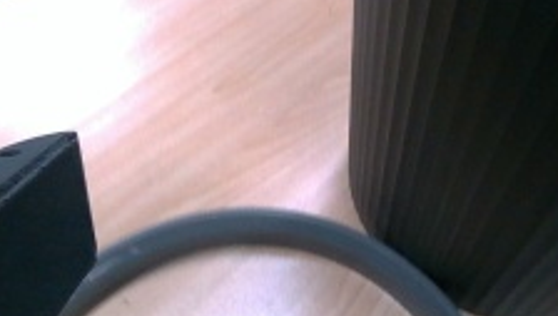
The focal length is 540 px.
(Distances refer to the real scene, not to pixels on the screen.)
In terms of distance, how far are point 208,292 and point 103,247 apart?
0.07m

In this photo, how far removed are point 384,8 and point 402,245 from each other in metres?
0.14

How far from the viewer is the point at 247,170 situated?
0.35 metres

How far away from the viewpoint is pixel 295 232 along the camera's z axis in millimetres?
306

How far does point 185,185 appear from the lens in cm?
34.3

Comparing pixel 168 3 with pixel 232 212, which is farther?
pixel 168 3

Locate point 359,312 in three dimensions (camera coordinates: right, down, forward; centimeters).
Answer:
(4.4, 8.4, 28.8)

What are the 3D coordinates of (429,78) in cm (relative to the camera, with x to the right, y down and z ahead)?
(5.3, -2.8, 18.4)

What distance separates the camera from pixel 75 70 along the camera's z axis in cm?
40.8

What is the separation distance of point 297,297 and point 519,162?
0.16 meters

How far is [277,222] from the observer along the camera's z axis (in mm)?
306

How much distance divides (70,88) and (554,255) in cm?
33.1

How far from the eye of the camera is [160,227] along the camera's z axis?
30.6 cm

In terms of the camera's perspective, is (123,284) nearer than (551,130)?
No

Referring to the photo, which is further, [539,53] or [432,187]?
[432,187]

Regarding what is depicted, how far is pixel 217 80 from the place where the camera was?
39.8cm

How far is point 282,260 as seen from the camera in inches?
12.17
